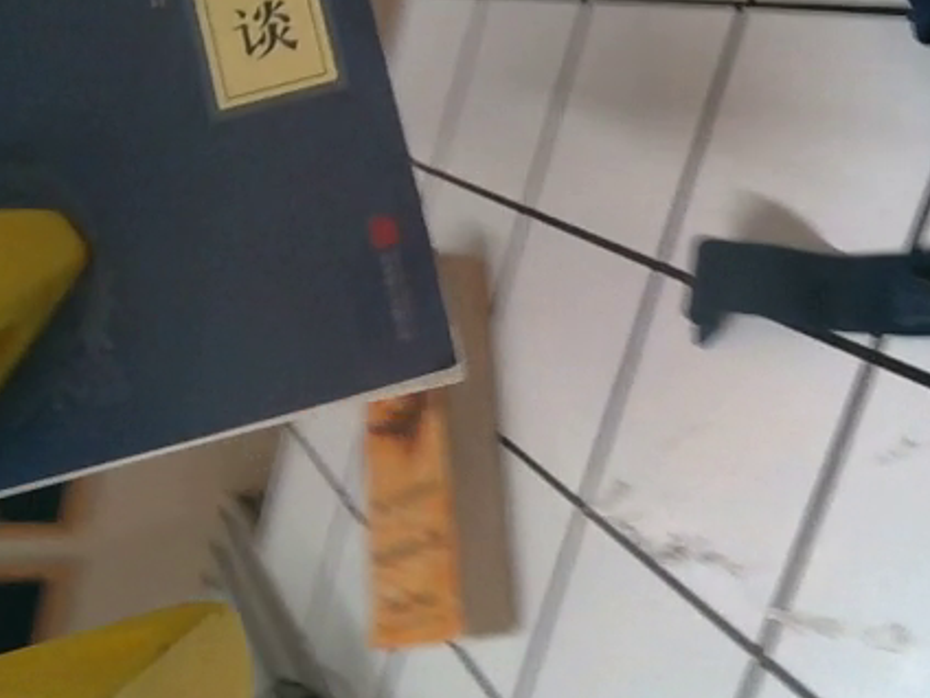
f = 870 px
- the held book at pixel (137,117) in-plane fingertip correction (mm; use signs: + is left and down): [+113, -24]
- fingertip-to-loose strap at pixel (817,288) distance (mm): 191
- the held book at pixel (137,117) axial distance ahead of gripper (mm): 138
